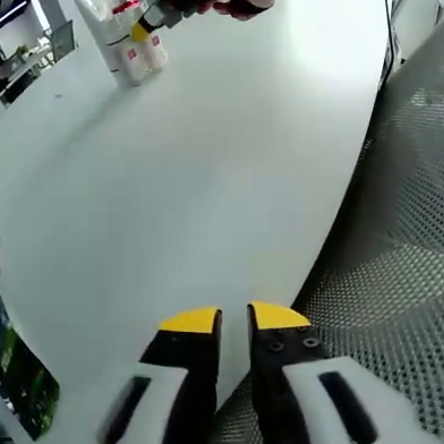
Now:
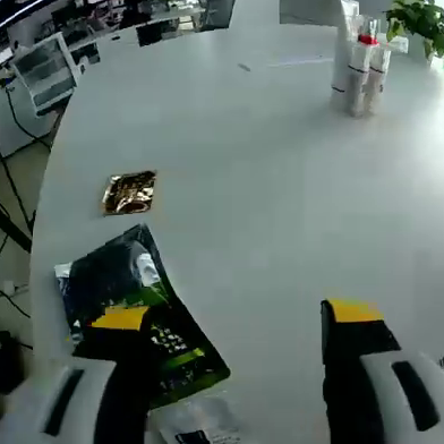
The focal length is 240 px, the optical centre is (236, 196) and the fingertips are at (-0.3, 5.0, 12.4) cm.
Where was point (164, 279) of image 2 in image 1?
[15, 337]
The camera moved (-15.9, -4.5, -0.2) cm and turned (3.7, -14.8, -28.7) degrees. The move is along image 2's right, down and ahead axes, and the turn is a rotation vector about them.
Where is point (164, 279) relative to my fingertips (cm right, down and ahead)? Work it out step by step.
Match in image 1: (15, 337)
Lens distortion: too large to triangulate
Depth ≈ 18.7 cm
Right of the camera ≈ -6.0 cm
Down from the camera ≈ 7.0 cm
Offset = (right, down, depth) − fingertips = (-6.0, 7.0, 18.7) − (-0.3, 5.0, 12.4) = (-5.7, 2.0, 6.3) cm
Between the fingers? no
